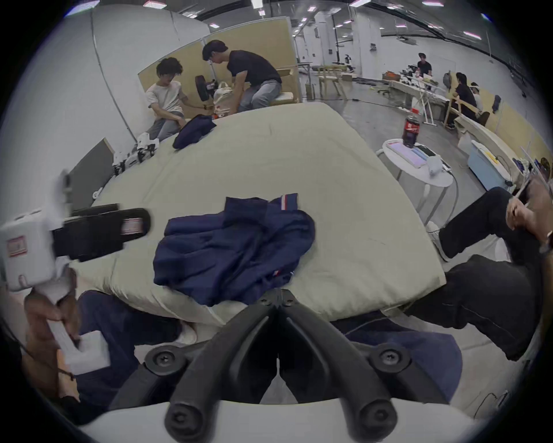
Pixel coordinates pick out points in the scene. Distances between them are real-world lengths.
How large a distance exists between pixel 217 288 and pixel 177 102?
1.872 meters

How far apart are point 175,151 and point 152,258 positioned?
0.700 m

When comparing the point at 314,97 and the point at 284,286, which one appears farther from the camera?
the point at 314,97

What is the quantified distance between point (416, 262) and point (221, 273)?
0.353 metres

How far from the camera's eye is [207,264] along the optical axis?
26.3cm

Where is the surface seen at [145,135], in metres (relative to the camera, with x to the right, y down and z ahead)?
(-0.952, -0.627, 0.829)

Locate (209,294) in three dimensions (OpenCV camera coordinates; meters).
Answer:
(-0.109, 0.117, 0.236)

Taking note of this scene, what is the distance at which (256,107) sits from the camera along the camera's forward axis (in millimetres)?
1145

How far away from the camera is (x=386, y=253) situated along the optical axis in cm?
25.3

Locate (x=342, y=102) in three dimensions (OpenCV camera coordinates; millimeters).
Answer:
(1211, -2199, 2342)

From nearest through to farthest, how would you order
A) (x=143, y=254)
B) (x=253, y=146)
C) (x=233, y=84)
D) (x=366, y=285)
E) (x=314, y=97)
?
(x=366, y=285)
(x=143, y=254)
(x=253, y=146)
(x=233, y=84)
(x=314, y=97)

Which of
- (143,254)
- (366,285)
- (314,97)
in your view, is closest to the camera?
(366,285)

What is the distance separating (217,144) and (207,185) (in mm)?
313

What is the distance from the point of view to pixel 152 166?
2.366 ft

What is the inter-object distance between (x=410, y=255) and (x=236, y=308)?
0.333 m

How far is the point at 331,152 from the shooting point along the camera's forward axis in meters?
0.469

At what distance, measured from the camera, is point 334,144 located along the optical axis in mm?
499

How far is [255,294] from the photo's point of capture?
24.8cm

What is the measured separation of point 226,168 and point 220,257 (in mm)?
341

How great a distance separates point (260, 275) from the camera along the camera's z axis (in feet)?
0.825

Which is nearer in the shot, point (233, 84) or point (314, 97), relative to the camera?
point (233, 84)

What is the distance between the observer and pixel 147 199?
1.663 feet

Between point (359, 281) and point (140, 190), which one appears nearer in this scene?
point (359, 281)
